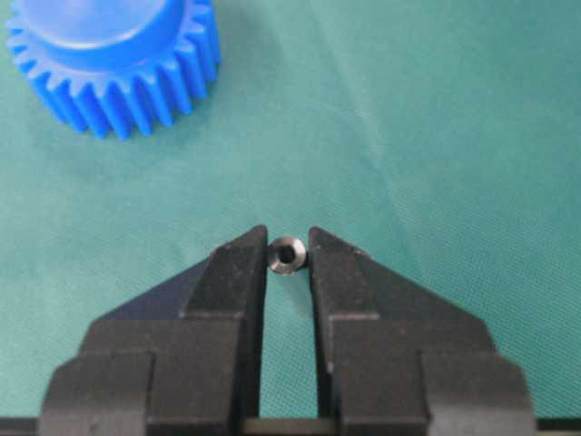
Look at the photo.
<question>Pixel x=483, y=350 — depth?
[a] 1.6 inches
[b] 0.8 inches
[c] 3.4 inches</question>
<answer>[c] 3.4 inches</answer>
<question>How far off is pixel x=113, y=140 from whoever took this picture?
[a] 27.4 inches
[b] 16.0 inches
[c] 9.3 inches</question>
<answer>[c] 9.3 inches</answer>
<question>Determine whether pixel x=383, y=32 is positioned farther from the camera than pixel x=256, y=286.
[a] Yes
[b] No</question>
<answer>[a] Yes</answer>
